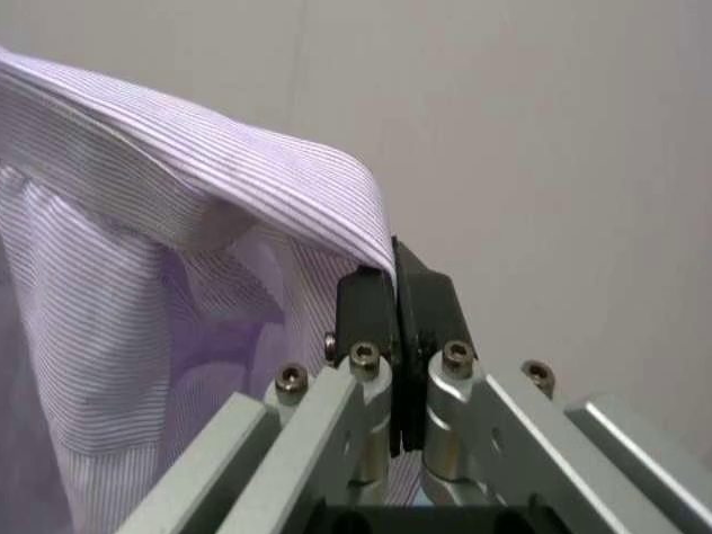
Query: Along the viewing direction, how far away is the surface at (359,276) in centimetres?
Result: Looks like 12.1 cm.
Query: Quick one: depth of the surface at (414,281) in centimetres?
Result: 12.0 cm or so.
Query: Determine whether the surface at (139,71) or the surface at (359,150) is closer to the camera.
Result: I'd say the surface at (359,150).
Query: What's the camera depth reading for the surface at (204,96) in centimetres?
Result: 62.3 cm.
